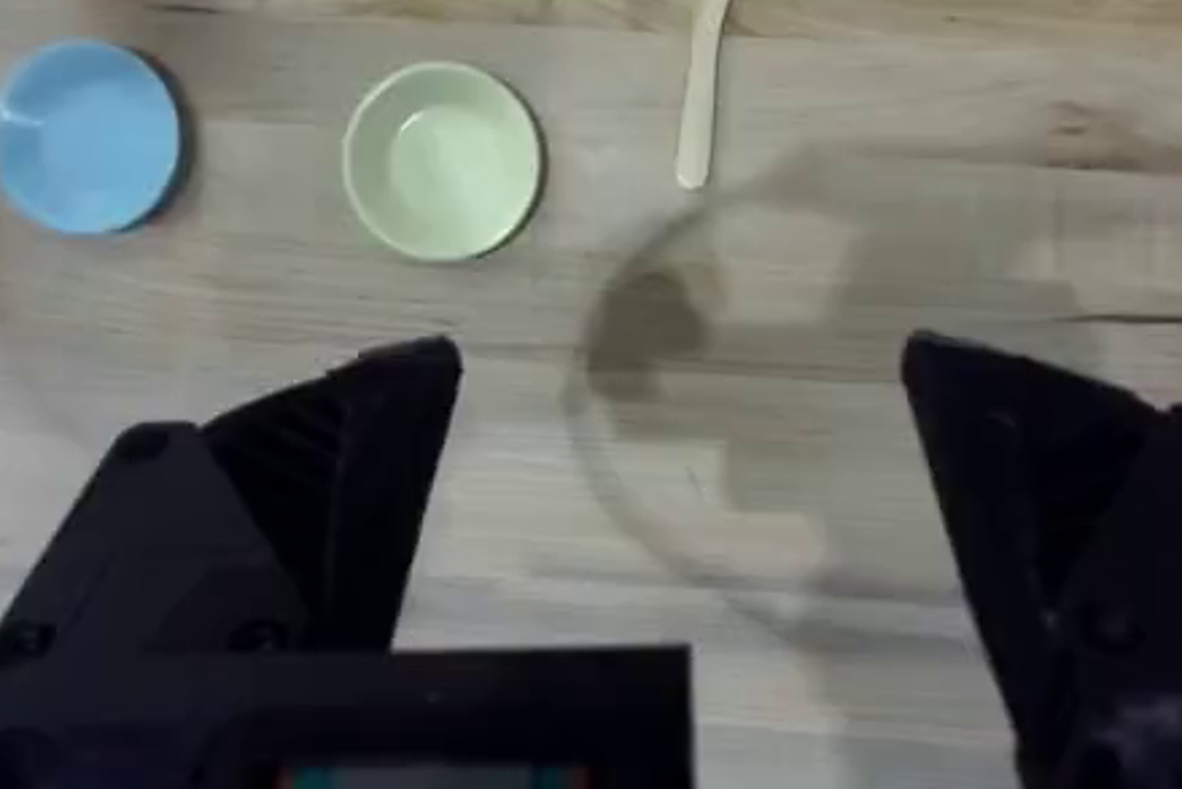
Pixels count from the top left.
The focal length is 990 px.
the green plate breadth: 8.0 cm
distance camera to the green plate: 39.8 cm
